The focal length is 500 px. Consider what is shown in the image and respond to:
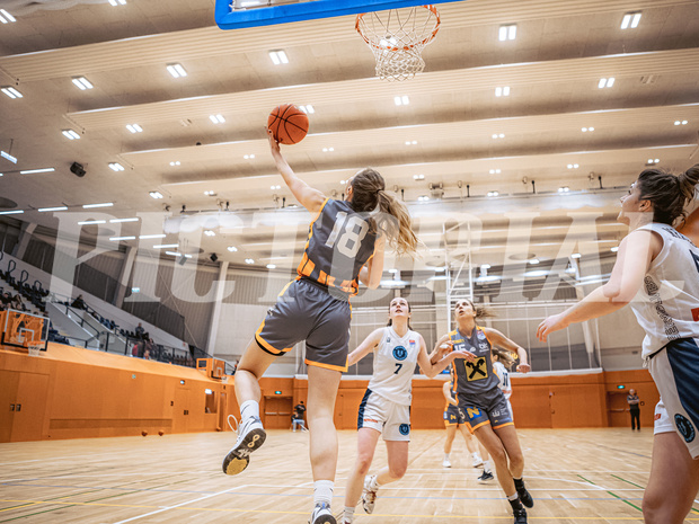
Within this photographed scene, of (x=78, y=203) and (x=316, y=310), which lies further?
(x=78, y=203)

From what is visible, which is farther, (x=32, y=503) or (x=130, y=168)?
(x=130, y=168)

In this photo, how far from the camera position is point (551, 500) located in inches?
185

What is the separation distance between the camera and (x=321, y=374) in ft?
7.89

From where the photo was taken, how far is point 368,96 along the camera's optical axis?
1053cm

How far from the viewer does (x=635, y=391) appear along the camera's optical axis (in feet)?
65.3

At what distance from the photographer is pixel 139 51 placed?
9.42 metres

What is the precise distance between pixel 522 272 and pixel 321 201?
22763mm

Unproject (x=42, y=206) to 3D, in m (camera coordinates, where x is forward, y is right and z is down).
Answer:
(17.76, -10.63, -1.91)

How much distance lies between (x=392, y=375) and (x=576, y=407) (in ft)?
65.5

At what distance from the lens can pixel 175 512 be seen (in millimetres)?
3982

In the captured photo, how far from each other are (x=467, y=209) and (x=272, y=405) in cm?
1457

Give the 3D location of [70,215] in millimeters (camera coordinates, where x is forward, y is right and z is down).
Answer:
(18639, -10144, -1682)

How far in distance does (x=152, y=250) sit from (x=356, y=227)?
2124 centimetres

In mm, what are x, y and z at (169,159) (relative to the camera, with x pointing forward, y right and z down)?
(13467, -4753, -2716)

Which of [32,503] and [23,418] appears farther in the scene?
[23,418]

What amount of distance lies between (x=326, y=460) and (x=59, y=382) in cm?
1343

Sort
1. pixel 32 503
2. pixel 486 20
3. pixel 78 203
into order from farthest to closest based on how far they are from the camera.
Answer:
pixel 78 203 → pixel 486 20 → pixel 32 503

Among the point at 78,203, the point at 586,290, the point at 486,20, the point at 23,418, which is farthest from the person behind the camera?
the point at 586,290

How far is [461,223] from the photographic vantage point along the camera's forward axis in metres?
17.6

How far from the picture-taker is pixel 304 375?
79.3 ft

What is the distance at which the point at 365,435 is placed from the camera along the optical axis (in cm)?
365

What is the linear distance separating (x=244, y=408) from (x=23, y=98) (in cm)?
1200
